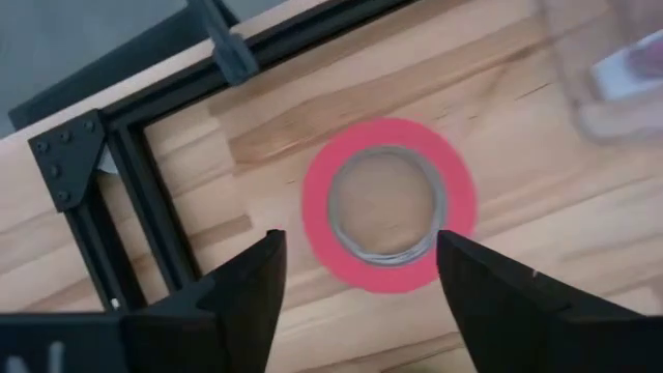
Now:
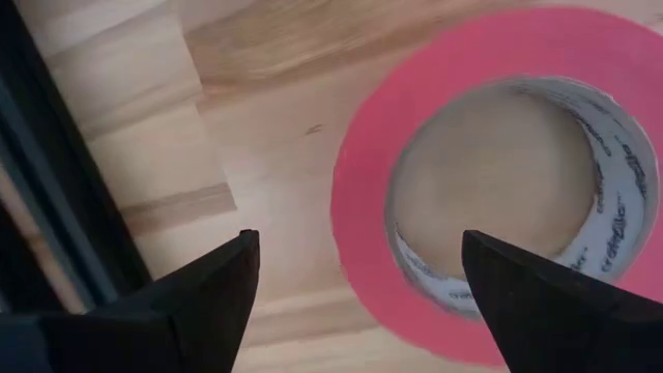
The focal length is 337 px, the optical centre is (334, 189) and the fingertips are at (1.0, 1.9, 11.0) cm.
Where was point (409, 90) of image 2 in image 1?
[330, 158]
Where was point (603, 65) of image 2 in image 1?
[410, 140]
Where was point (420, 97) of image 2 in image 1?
[335, 161]
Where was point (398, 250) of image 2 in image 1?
[342, 241]
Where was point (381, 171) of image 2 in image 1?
[322, 195]
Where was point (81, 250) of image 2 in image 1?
[171, 257]
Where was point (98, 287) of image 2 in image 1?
[180, 279]
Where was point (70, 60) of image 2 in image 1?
[168, 159]
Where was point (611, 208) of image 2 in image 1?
[440, 204]
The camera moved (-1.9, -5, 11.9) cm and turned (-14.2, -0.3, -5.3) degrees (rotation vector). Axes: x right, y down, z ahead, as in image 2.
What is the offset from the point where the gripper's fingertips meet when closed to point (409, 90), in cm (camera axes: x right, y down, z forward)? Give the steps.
Same point in image 1: (330, 158)
Lens distortion: small
Without the rotation = (330, 158) rotated by (14.2, 0.3, 5.3) degrees = (339, 70)
Disparity in x = 339 - 409 = -70 px
Pixels from centre = 339 - 334 = 5 px
Depth = (focal length * move right - pixels from centre * move ahead) / disparity = (337 * (-1.9) - 5 * 11.9) / (-70) = (-640.3 - 59.5) / (-70) = -699.8 / (-70) = 10.0 cm
Right of the camera = (x - centre x) * depth / focal length = (409 - 334) * 10.0 / 337 = 2.2 cm
Down from the camera = (y - centre y) * depth / focal length = (90 - 189) * 10.0 / 337 = -2.9 cm
Offset = (right, down, depth) - fingertips = (2.2, -2.9, 10.0) - (1.0, 1.9, 11.0) = (1.2, -4.8, -1.0) cm
Is that point where the fingertips would close? no
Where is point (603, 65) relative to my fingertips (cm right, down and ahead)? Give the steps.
Same point in image 1: (410, 140)
Lens distortion: small
Without the rotation = (410, 140) rotated by (14.2, 0.3, 5.3) degrees = (426, 58)
Disparity in x = 426 - 603 = -177 px
Pixels from centre = 426 - 334 = 92 px
Depth = (focal length * move right - pixels from centre * move ahead) / disparity = (337 * (-1.9) - 92 * 11.9) / (-177) = (-640.3 - 1094.8) / (-177) = -1735.1 / (-177) = 9.8 cm
Right of the camera = (x - centre x) * depth / focal length = (603 - 334) * 9.8 / 337 = 7.8 cm
Down from the camera = (y - centre y) * depth / focal length = (65 - 189) * 9.8 / 337 = -3.6 cm
Offset = (right, down, depth) - fingertips = (7.8, -3.6, 9.8) - (1.0, 1.9, 11.0) = (6.8, -5.5, -1.2) cm
Is that point where the fingertips would close? no
